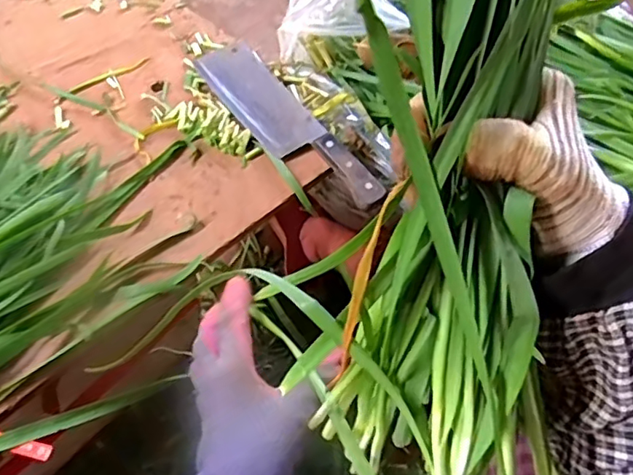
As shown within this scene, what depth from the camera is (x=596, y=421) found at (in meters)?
0.284

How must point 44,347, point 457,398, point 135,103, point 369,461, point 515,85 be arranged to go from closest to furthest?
point 515,85 → point 457,398 → point 369,461 → point 44,347 → point 135,103

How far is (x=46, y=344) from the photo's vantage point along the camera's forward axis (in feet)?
1.510

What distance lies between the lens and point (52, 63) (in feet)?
2.120

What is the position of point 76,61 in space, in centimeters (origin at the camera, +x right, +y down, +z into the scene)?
(-28.8, -21.0, 65.4)

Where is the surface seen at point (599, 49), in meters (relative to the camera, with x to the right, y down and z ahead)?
(0.317, -0.211, 0.639)

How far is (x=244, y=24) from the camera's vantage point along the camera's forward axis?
4.288ft

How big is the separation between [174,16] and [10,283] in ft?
1.405

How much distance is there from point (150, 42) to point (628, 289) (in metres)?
0.610

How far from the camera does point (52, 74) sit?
634 mm

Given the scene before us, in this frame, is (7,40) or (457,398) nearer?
(457,398)

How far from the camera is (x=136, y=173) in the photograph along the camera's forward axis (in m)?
0.563

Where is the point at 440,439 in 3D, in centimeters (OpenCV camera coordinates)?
(5.8, 9.5, 26.5)

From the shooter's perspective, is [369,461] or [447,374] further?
[369,461]

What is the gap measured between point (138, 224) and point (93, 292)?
8.0 cm

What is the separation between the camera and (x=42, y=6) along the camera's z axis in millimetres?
711

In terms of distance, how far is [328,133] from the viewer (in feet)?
1.981

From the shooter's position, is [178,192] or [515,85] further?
[178,192]

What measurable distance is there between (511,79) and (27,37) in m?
0.645

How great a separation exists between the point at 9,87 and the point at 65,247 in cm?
24.4

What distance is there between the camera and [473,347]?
25.3 centimetres

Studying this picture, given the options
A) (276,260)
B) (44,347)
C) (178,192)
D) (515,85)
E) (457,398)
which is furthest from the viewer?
(276,260)

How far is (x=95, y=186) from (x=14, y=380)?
0.197 m
